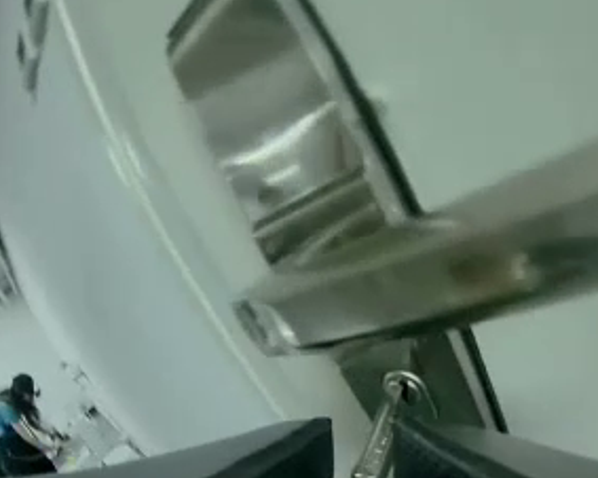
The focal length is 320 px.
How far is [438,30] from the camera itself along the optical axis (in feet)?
0.33

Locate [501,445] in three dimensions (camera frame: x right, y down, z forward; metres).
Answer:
(0.054, 0.057, 0.066)

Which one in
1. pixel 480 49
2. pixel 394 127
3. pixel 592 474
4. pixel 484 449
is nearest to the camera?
pixel 592 474

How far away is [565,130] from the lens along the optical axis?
0.09 meters

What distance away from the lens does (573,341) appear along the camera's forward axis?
0.11 m

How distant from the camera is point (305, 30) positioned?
0.13 metres

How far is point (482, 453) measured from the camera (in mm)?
63

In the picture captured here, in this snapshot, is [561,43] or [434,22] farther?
[434,22]

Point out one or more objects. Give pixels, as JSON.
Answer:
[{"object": "distant person", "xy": [13, 424]}, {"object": "small silver key", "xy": [381, 436]}, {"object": "brushed-metal lever handle", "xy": [561, 225]}]

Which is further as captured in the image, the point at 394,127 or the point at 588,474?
the point at 394,127

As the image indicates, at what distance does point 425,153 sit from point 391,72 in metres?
0.04

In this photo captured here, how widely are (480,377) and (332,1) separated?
0.620ft

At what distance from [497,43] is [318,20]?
0.07 meters

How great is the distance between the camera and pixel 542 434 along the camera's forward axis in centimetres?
13.1

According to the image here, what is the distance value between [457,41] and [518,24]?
0.074ft

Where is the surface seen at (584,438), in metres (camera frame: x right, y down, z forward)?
(0.157, 0.112, 0.116)

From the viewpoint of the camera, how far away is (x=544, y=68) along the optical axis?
8.4cm

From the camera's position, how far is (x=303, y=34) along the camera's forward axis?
0.13m
